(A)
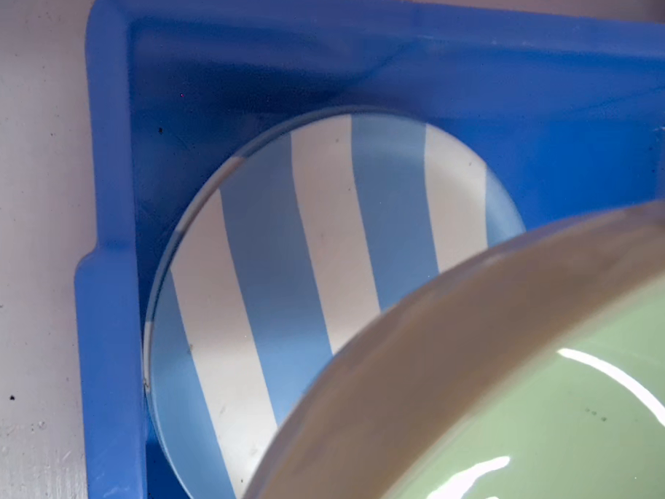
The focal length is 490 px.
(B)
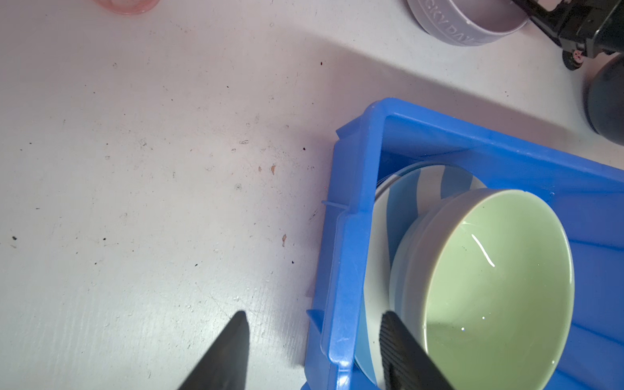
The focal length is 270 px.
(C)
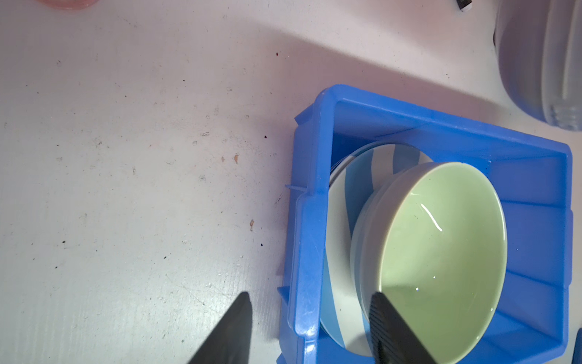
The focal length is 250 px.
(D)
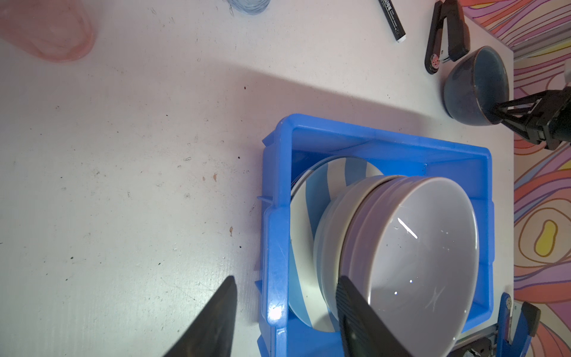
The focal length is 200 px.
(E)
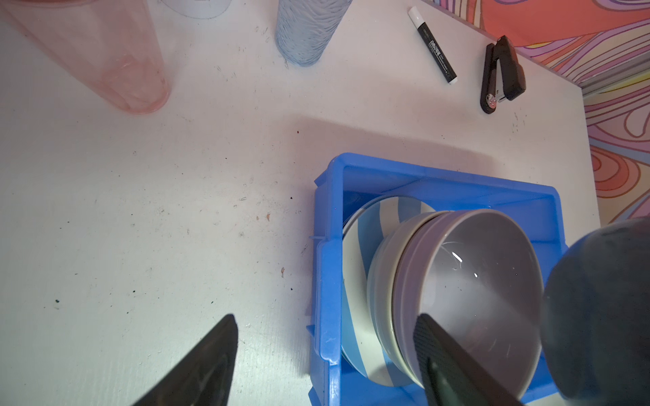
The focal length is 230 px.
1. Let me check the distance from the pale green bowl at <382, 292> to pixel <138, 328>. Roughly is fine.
roughly 23 cm
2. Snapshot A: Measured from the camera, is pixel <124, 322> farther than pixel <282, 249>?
no
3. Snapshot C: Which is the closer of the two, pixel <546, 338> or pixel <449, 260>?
pixel <449, 260>
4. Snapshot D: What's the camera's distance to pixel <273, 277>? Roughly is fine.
roughly 16 cm
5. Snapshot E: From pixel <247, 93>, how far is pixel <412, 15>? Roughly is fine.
roughly 33 cm
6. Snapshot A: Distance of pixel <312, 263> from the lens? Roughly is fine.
roughly 23 cm
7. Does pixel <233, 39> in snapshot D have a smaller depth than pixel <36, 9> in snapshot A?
no
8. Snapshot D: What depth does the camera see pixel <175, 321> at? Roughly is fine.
roughly 22 cm
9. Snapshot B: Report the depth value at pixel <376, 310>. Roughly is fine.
roughly 24 cm
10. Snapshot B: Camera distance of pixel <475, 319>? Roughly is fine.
roughly 24 cm
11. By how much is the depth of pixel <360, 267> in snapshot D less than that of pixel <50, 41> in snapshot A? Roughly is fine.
7 cm
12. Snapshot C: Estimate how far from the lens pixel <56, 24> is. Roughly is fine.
roughly 20 cm
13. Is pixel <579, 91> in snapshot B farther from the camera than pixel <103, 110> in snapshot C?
yes
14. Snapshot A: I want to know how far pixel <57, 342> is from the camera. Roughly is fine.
roughly 22 cm
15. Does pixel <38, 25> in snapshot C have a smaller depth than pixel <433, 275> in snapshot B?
no
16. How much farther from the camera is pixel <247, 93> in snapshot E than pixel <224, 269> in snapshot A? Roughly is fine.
8 cm
